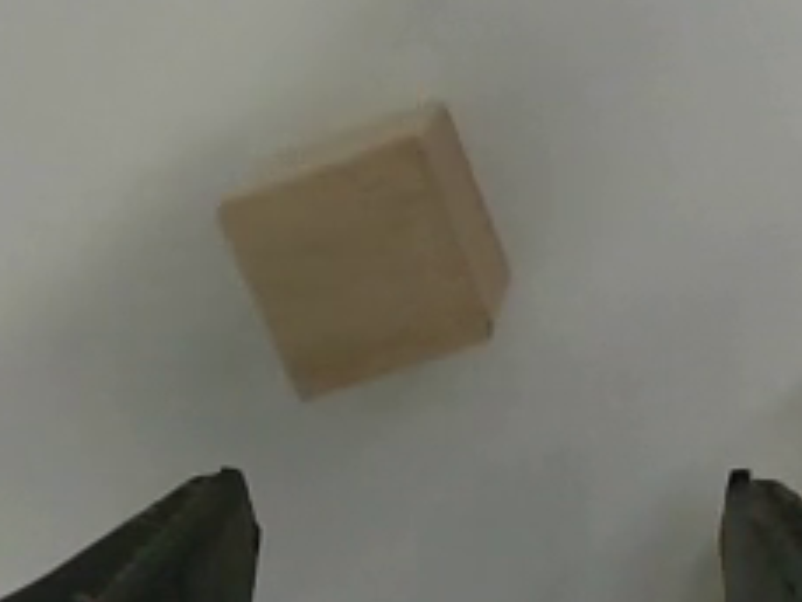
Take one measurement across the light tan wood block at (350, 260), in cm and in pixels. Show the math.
Actual size ≈ 3.4 cm
Edges: (255, 297), (485, 210)
Apparent size = sqrt((485 - 255)^2 + (297 - 210)^2) = 246 px
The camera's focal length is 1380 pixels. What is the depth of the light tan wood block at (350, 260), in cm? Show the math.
Distance from the camera = focal length * actual size / apparent size = 1380 * 3.4 / 246 = 19.1 cm
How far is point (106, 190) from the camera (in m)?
0.213
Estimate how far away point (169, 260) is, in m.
0.216
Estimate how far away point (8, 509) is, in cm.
23.2
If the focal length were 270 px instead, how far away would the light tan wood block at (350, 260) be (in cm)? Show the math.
Distance from the camera = focal length * actual size / apparent size = 270 * 3.4 / 246 = 3.7 cm
